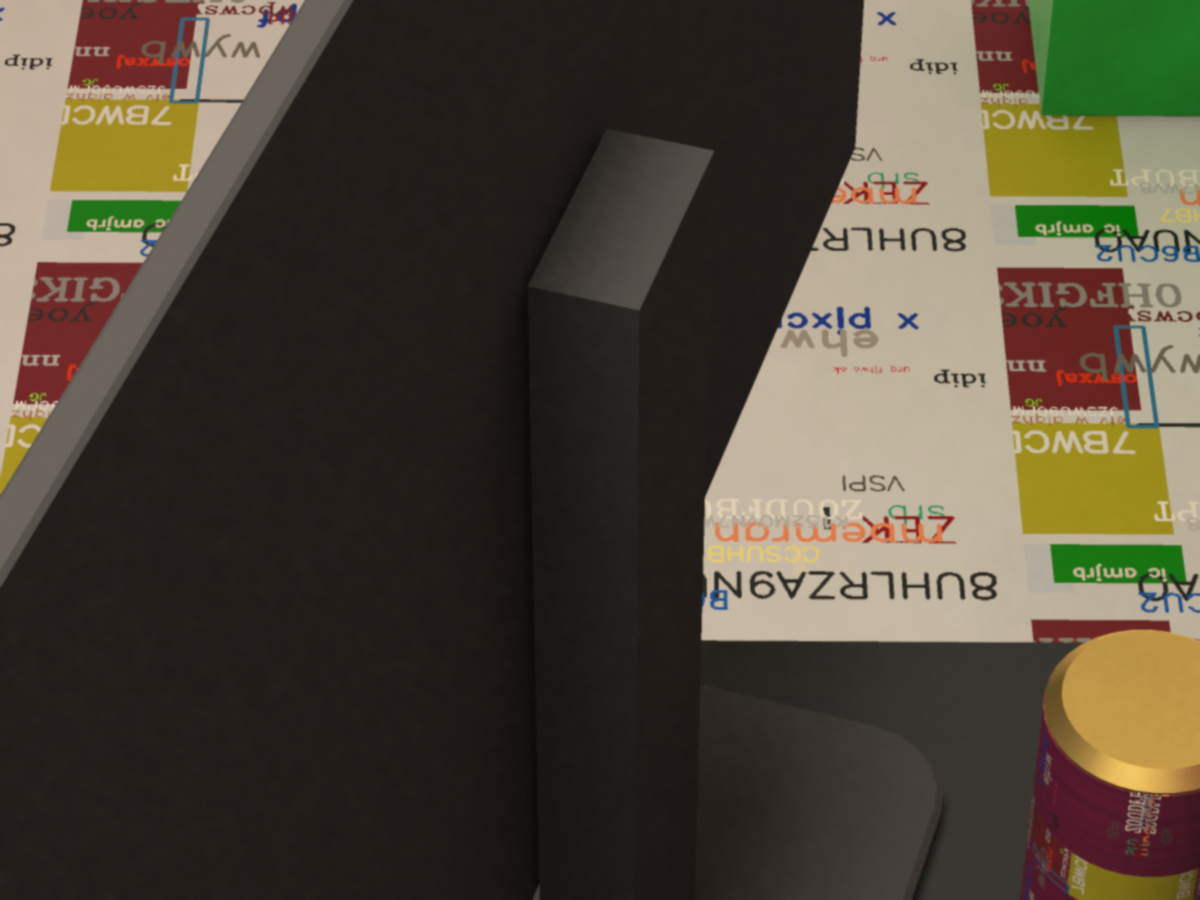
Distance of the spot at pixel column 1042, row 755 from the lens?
Depth: 931 millimetres.
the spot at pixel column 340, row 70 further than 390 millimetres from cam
Yes.
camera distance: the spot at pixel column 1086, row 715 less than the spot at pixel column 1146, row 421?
Yes.
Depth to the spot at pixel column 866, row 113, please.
Approximately 2449 millimetres.
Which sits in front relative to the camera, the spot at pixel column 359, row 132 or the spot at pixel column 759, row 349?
Pretty sure it's the spot at pixel column 359, row 132.
